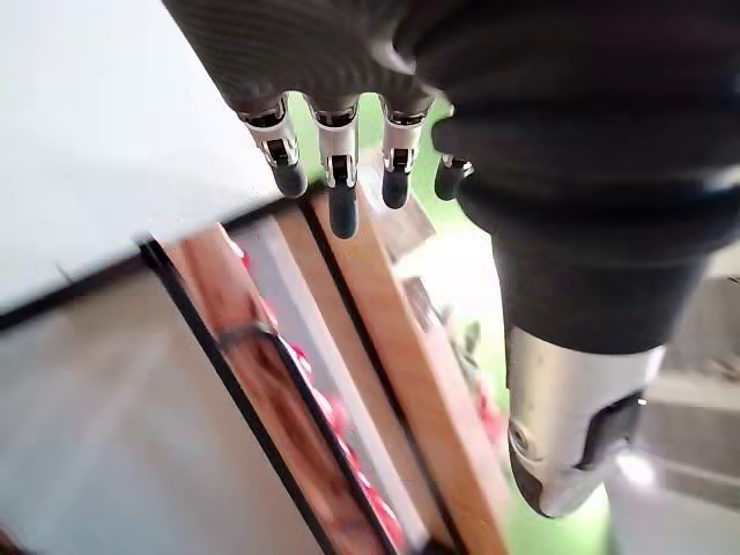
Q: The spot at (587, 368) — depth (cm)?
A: I'd say 7.0 centimetres.
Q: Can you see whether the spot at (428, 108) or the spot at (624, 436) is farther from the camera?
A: The spot at (428, 108) sits farther back.
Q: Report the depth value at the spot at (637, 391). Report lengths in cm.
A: 7.5 centimetres from the camera.
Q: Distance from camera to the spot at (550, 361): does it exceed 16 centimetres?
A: no
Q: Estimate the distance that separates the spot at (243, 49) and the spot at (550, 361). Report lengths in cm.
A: approx 9.4 centimetres
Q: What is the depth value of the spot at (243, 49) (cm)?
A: Approximately 7.7 centimetres.
